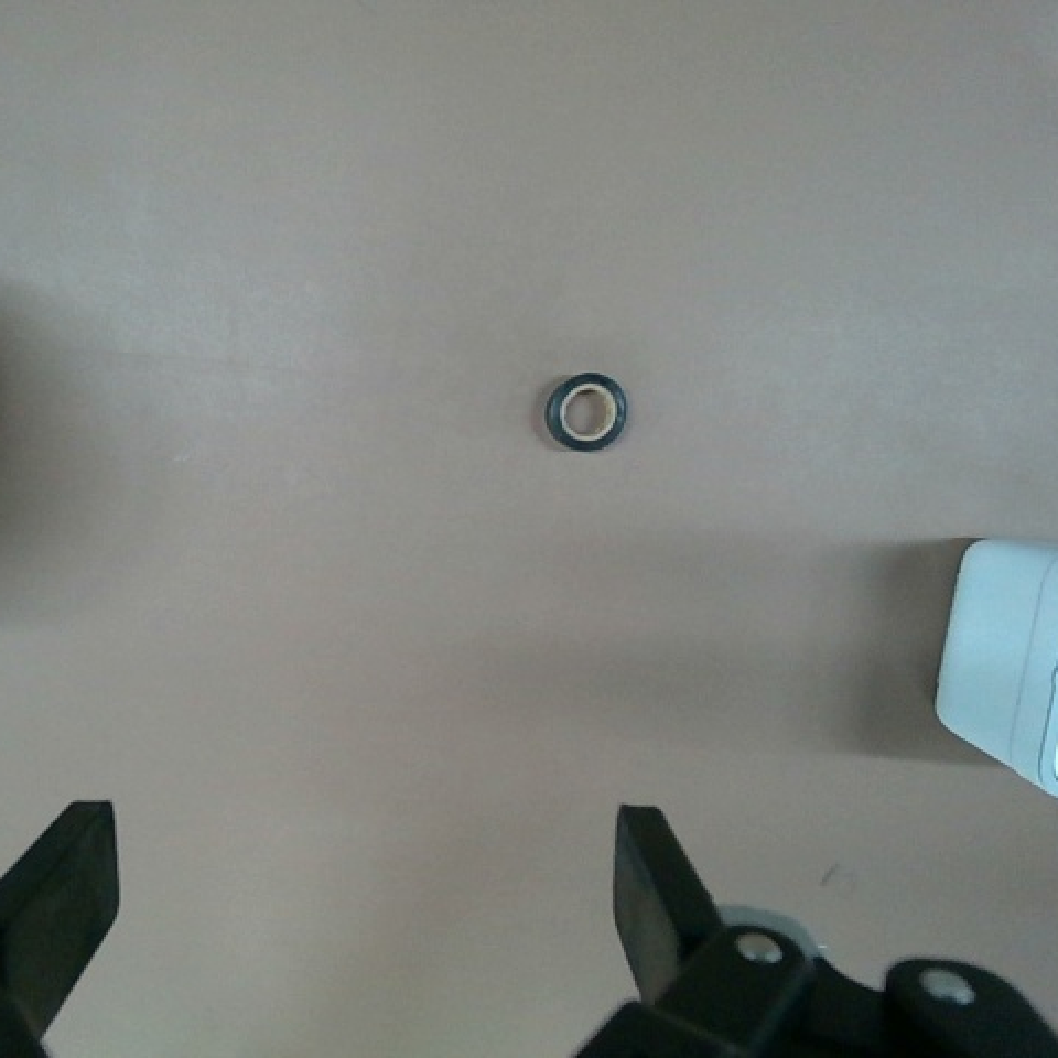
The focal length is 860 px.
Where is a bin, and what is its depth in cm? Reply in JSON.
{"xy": [1030, 691], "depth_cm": 51.7}
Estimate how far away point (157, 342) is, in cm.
58.9
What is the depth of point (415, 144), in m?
0.57
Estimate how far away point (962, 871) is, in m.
0.64
